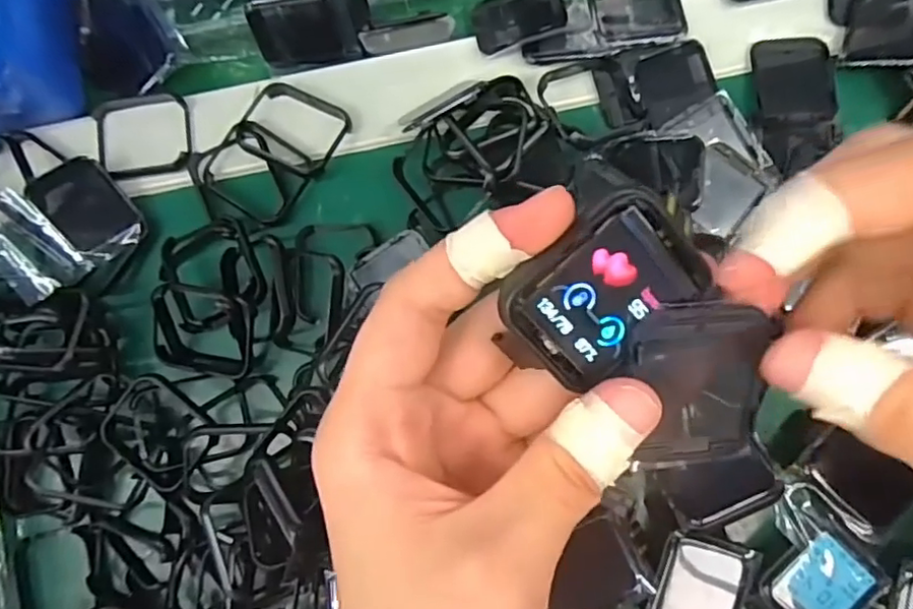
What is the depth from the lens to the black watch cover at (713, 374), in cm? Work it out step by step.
Edge pixels: (706, 300), (706, 461)
Physical span across the view ~ 3.9 cm
Span in the image = 461 - 300 = 161 px
Focal length ~ 620 px
Depth = focal length * physical span / span in the image = 620 * 3.9 / 161 = 15.0 cm
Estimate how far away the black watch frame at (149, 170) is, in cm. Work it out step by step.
Edge pixels: (95, 136), (192, 136)
Physical span across the view ~ 4.4 cm
Span in the image = 192 - 95 = 97 px
Depth = focal length * physical span / span in the image = 620 * 4.4 / 97 = 28.1 cm
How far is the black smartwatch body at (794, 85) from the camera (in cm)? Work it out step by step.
Edge pixels: (751, 79), (835, 79)
Physical span across the view ~ 3.5 cm
Span in the image = 835 - 751 = 84 px
Depth = focal length * physical span / span in the image = 620 * 3.5 / 84 = 25.8 cm
